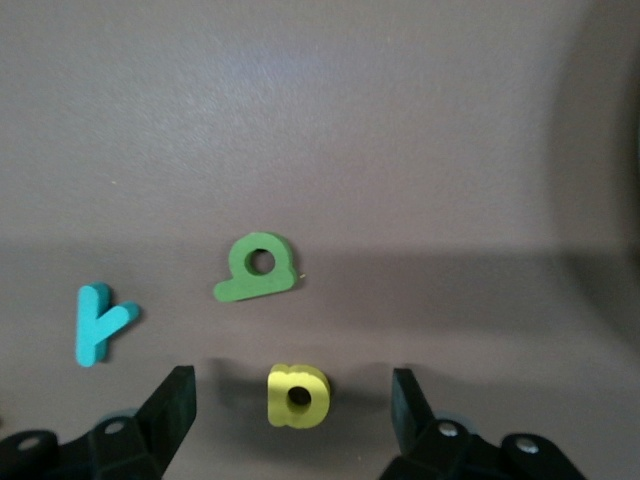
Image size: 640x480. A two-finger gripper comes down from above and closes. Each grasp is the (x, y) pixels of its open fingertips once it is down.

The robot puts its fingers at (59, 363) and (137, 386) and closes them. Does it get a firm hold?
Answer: No

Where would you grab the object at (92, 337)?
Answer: [[54, 331], [165, 318]]

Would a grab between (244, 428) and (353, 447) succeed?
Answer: No

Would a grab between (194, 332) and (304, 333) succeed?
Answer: No

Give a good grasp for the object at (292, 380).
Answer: [[243, 390], [355, 397]]

